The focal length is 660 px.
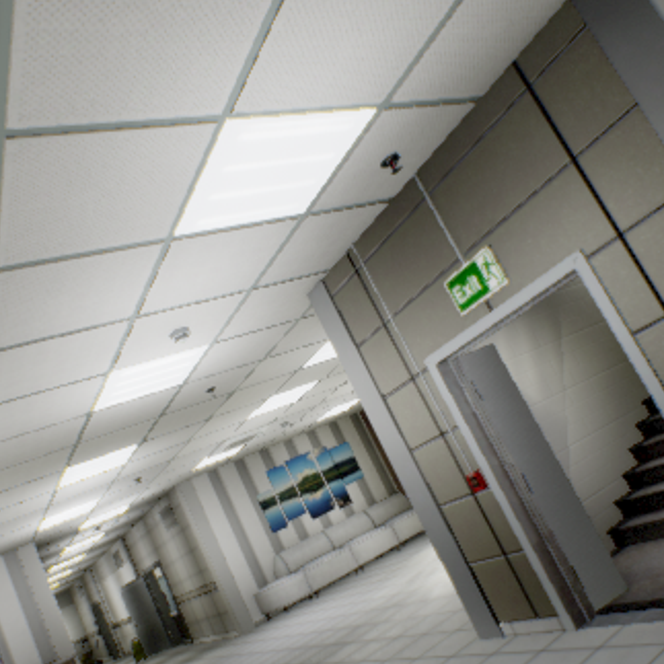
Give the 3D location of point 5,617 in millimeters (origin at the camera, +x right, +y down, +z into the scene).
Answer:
(-5719, 5009, 10858)

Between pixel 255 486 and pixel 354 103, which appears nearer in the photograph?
pixel 354 103

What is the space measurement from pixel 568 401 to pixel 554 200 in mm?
3311

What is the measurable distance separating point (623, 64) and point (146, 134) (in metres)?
2.36

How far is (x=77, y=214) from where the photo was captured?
3.23m

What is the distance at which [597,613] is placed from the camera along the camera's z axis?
4606mm

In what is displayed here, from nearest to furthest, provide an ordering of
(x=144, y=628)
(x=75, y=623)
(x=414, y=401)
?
1. (x=414, y=401)
2. (x=144, y=628)
3. (x=75, y=623)

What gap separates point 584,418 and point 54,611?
9.72m

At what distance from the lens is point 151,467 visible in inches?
405

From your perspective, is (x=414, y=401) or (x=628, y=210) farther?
(x=414, y=401)

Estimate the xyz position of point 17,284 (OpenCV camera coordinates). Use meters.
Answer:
(-1.71, -0.24, 3.53)

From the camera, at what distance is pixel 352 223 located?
197 inches

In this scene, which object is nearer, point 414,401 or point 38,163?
point 38,163

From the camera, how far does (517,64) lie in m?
3.94

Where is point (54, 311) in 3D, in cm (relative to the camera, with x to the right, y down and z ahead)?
(-172, -11, 401)

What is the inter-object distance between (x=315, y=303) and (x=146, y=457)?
15.6 ft

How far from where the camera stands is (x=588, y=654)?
156 inches

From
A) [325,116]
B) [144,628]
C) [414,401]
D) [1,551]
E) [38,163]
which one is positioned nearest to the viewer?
[38,163]

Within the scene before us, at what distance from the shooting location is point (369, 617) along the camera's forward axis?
831 centimetres

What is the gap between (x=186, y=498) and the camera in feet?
43.6

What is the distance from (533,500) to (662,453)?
2.47 meters

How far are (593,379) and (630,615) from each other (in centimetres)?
316

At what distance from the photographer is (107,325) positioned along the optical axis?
458 cm
